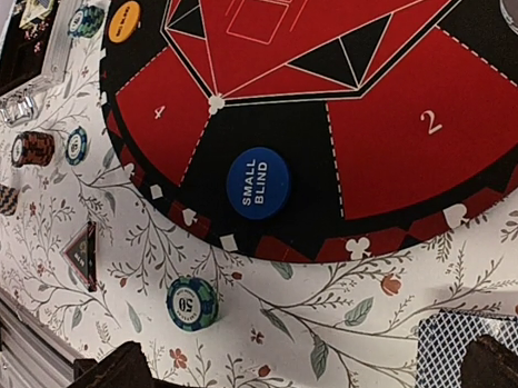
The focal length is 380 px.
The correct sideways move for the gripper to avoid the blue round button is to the right.
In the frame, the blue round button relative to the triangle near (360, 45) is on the left.
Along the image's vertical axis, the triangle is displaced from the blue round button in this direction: up.
